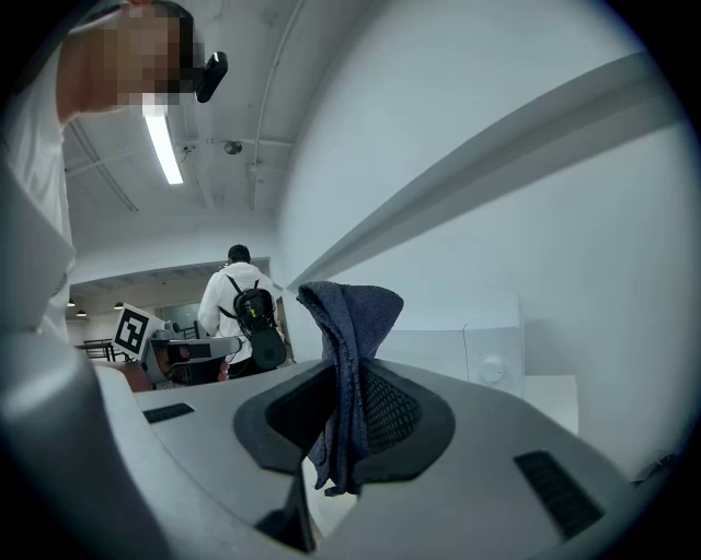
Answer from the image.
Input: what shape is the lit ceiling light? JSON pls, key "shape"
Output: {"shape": "long narrow rectangle"}
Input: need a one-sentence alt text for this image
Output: A gripper holds a dark blue cloth in a white-walled room while a person in a white top stands in the background.
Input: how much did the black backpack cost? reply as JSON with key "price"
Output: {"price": "can't tell from the photo"}
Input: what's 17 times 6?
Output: It's 102
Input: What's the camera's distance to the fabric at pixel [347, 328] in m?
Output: 0.09 m
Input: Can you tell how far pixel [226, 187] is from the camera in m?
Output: 2.32 m
